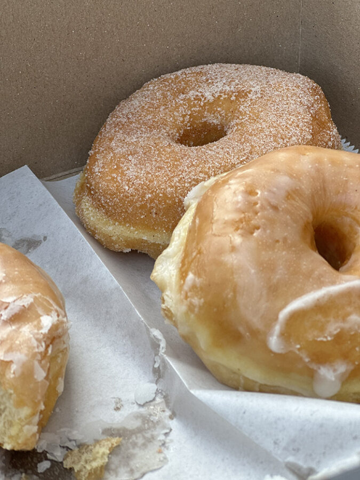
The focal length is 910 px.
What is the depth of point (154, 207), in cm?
29.3
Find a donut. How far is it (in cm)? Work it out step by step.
Pixel: (191, 144)
Edge pixels: (76, 210), (308, 78)
Size in the image = √((308 - 76)² + (210 - 78)²) = 267 px
Actual size ≈ 9.0 cm
Distance = focal length × actual size / size in the image = 910 × 9.0 / 267 = 30.7 cm
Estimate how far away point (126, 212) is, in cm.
29.6
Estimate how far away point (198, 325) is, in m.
0.251
